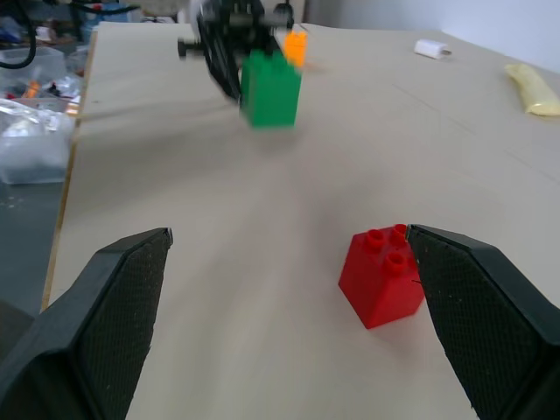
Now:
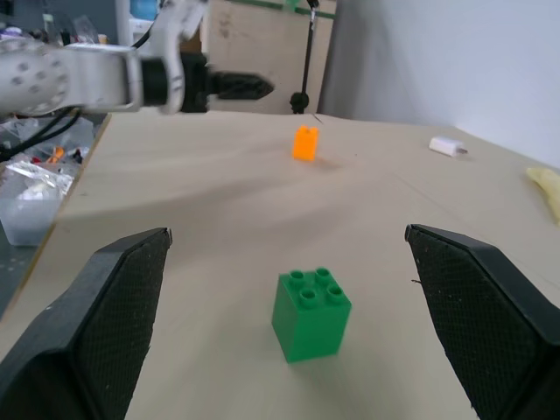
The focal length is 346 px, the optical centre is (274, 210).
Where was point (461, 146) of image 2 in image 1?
[445, 48]
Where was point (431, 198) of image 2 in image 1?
[415, 95]
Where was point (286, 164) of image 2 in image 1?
hidden
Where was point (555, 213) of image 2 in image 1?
[525, 102]
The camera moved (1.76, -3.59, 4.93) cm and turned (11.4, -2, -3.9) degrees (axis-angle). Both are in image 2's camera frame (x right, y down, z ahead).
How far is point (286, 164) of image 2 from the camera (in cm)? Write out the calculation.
Match in image 1: hidden, so can't triangulate
Estimated depth: about 50.2 cm
